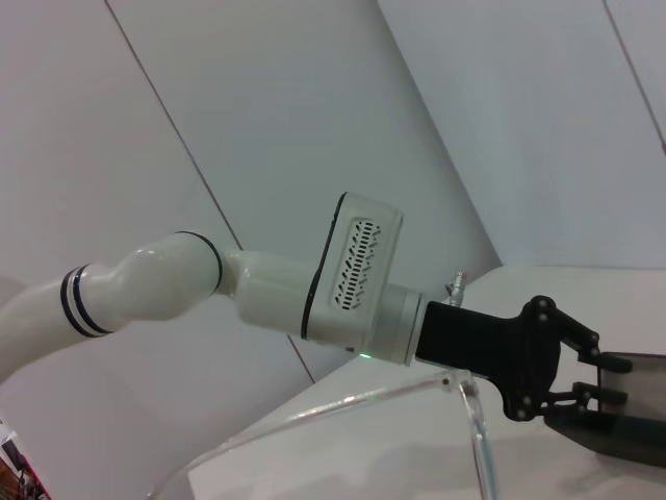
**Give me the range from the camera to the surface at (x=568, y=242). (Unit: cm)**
90.6

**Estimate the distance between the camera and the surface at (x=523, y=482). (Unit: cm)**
51.6

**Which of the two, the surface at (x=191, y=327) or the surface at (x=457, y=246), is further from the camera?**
surface at (x=457, y=246)

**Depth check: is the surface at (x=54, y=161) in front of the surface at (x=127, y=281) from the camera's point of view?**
no

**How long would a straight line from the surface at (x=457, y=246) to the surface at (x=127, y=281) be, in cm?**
71.3

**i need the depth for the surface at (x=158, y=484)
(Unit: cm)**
93.5

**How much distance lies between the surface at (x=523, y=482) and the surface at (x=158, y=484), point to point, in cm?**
61.0

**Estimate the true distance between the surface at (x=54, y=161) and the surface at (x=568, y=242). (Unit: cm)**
73.6

